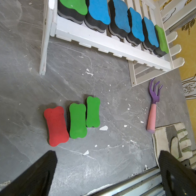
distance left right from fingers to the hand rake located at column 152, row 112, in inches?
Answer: 6.9 inches right.
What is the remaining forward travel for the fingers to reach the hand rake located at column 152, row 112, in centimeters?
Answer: 27.1 centimeters.
